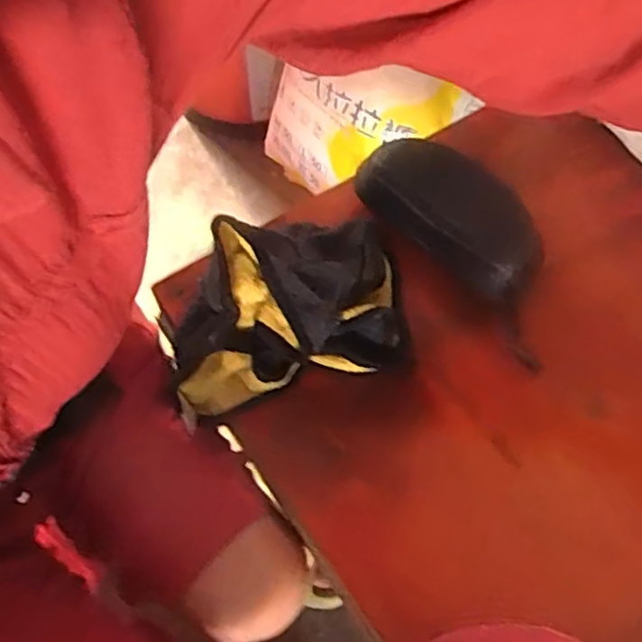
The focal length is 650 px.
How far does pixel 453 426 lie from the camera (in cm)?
45.9

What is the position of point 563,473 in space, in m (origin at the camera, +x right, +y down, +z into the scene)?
(0.167, 0.106, 0.447)

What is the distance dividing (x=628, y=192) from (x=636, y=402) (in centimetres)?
18.7

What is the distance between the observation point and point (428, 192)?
49.0 centimetres

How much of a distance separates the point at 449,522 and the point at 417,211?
0.226 metres

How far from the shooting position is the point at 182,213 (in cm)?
108.9

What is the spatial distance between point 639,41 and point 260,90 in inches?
36.52

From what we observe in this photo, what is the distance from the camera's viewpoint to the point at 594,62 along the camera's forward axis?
27.8 cm

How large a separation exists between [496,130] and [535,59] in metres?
0.317

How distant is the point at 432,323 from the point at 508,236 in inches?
3.26

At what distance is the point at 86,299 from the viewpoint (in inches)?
11.84

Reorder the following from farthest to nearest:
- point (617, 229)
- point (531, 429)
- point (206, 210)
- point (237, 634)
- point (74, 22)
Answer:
1. point (206, 210)
2. point (617, 229)
3. point (531, 429)
4. point (237, 634)
5. point (74, 22)

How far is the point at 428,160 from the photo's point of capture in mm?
495

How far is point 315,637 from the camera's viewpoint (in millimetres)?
831

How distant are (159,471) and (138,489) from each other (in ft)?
0.058

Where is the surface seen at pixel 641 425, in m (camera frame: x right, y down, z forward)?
(0.228, 0.074, 0.460)

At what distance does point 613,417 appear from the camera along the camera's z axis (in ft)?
1.517

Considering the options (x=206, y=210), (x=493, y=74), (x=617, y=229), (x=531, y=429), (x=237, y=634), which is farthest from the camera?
(x=206, y=210)

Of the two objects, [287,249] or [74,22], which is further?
[287,249]

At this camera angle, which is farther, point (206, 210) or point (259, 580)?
point (206, 210)

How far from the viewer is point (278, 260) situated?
0.431 meters

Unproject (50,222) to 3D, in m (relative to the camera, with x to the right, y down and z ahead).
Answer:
(-0.107, -0.039, 0.256)

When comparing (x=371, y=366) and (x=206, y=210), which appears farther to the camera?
(x=206, y=210)
